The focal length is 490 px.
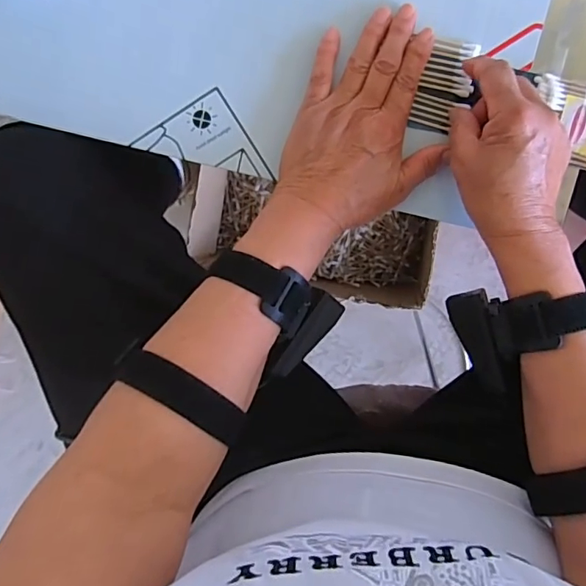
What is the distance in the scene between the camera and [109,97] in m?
0.428

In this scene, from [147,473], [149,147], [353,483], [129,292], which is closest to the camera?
[147,473]

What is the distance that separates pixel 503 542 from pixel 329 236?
0.709 ft

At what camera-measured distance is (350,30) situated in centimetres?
35.2

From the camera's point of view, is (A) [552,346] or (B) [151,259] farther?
(B) [151,259]

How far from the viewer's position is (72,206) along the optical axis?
1.347ft

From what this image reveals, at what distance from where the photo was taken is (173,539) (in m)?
0.285

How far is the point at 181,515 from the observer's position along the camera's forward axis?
0.958ft

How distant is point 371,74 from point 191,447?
0.268m

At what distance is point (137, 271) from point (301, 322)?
16.4 centimetres

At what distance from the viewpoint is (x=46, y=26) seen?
0.402m

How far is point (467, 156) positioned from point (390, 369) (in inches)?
24.62

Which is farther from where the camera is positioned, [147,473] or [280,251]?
[280,251]

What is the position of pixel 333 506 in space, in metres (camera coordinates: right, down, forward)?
(0.027, 0.123, 0.308)

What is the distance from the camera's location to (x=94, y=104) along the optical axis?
43.1 centimetres

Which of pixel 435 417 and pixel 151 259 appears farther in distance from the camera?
pixel 151 259

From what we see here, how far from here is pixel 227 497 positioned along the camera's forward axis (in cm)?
35.0

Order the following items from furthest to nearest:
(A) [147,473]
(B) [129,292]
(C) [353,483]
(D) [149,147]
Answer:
1. (B) [129,292]
2. (D) [149,147]
3. (C) [353,483]
4. (A) [147,473]

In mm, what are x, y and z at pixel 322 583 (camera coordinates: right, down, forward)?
(14, 110, 205)

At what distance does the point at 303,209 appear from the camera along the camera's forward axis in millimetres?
338

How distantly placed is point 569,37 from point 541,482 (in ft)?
1.022

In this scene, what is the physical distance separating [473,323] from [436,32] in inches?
8.55

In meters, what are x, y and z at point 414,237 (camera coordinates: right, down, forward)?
(0.202, -0.095, 0.780)
